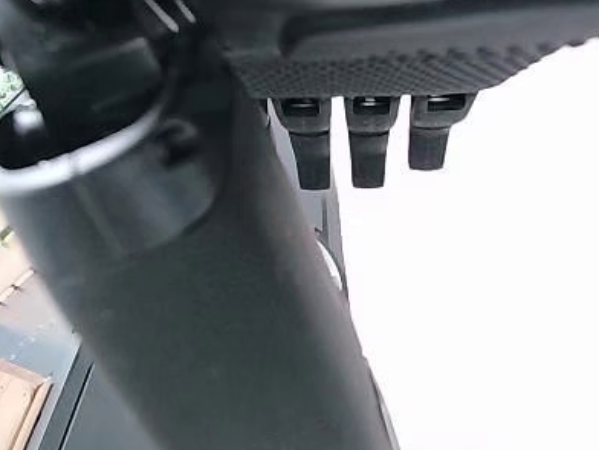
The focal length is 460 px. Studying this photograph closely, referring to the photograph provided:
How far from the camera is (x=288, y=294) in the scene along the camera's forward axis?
0.064 m

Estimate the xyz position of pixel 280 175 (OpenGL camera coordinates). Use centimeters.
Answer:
(-0.3, 0.7, -6.4)

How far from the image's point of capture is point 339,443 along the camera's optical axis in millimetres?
73

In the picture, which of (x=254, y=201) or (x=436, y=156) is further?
(x=436, y=156)

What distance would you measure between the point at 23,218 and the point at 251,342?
3.2 cm

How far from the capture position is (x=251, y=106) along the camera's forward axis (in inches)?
2.39

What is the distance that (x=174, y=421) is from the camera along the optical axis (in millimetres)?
66

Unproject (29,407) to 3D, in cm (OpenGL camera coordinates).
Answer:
(-23.6, -16.0, -41.1)

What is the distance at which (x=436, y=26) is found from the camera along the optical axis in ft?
0.174

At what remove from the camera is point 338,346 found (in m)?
0.072

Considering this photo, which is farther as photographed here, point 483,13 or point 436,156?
point 436,156

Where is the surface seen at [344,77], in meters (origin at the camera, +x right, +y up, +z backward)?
(0.008, 0.026, -0.080)

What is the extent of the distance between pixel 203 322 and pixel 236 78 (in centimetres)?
3.1

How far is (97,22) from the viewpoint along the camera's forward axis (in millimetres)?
51

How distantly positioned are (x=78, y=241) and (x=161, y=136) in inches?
0.62

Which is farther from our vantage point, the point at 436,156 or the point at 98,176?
the point at 436,156

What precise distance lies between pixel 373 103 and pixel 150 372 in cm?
8.7

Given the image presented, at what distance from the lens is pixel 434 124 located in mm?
130

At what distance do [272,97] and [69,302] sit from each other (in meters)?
0.056

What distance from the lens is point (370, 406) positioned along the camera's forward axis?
0.079m
